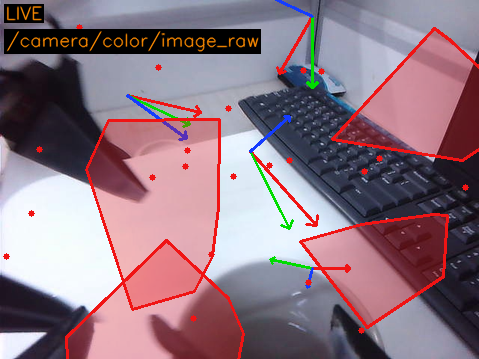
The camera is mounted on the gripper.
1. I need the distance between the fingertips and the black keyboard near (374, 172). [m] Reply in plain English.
0.322 m, roughly.
